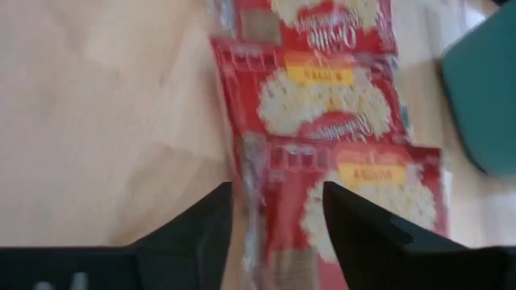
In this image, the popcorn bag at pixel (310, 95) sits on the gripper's right.
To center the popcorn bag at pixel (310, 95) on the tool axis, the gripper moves 26 millimeters right and 26 millimeters up.
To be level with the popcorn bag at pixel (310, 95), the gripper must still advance 81 millimeters.
